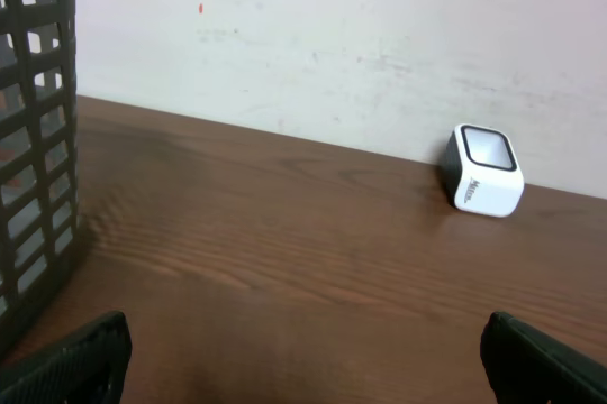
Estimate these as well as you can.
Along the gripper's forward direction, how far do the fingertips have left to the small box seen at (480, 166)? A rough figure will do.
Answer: About 36 centimeters
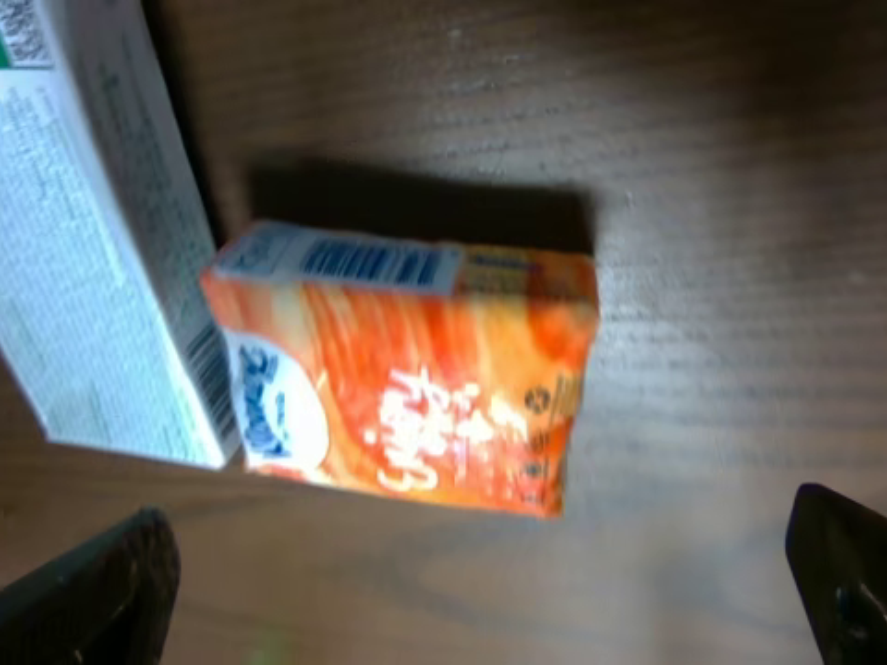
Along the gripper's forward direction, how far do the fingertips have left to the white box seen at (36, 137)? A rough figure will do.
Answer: About 3 centimeters
